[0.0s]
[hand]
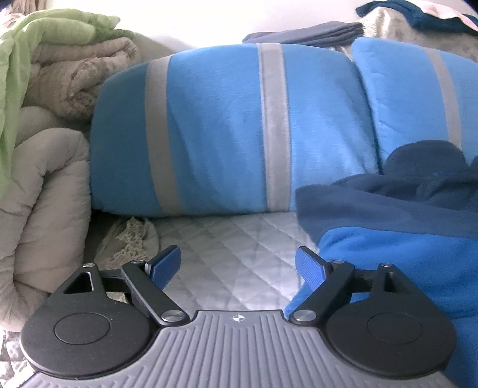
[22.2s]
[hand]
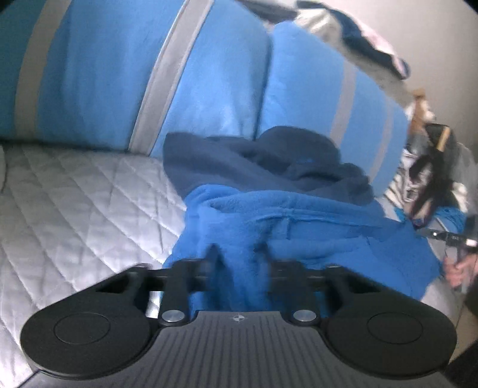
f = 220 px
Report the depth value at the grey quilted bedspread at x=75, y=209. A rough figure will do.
The depth is 0.20 meters.
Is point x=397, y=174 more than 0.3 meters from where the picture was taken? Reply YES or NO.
YES
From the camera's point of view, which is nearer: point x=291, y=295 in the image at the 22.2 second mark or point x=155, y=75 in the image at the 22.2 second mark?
The nearer one is point x=291, y=295 in the image at the 22.2 second mark.
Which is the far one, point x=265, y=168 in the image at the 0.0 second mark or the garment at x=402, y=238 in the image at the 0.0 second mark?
Point x=265, y=168 in the image at the 0.0 second mark sits farther back.
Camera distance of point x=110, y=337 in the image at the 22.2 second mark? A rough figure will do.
The camera is 0.04 meters from point x=110, y=337 in the image at the 22.2 second mark.
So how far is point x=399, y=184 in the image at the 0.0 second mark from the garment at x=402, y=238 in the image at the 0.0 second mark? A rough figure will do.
Looks like 0.13 meters.
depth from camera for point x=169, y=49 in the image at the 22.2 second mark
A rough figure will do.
0.26 meters.
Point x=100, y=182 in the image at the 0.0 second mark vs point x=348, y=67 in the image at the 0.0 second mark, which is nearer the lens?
Point x=348, y=67 in the image at the 0.0 second mark sits closer.
